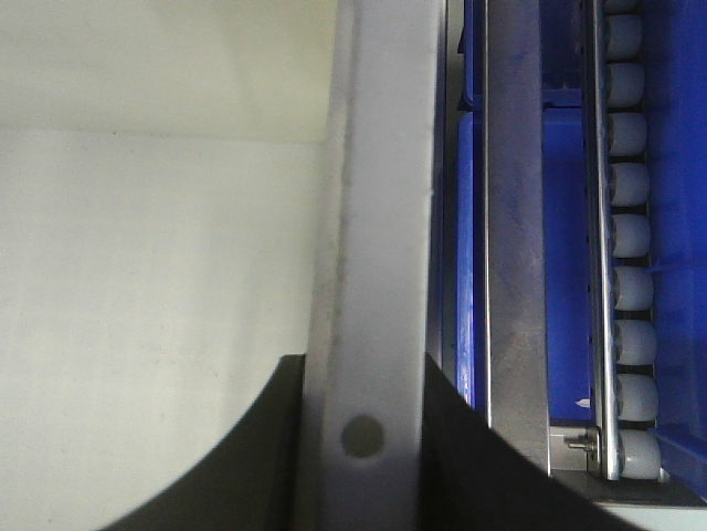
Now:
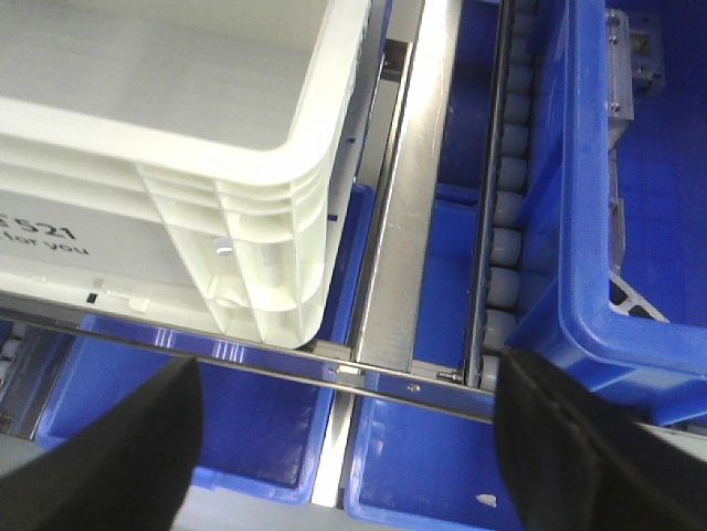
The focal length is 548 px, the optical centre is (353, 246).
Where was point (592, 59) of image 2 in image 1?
out of view
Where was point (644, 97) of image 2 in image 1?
out of view
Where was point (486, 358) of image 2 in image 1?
[628, 436]
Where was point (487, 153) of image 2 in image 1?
[595, 161]
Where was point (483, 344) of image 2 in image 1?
[621, 414]
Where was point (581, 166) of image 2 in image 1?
out of view
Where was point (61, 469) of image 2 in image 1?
on the gripper
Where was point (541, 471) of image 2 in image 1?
on the gripper
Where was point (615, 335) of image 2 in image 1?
out of view
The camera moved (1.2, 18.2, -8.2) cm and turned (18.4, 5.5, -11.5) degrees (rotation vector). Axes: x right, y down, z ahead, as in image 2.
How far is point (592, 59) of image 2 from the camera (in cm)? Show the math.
In image 1: out of view, so can't triangulate
Depth by eye ~ 31.3 cm
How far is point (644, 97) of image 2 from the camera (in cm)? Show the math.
In image 1: out of view, so can't triangulate
Depth by eye ~ 51.8 cm
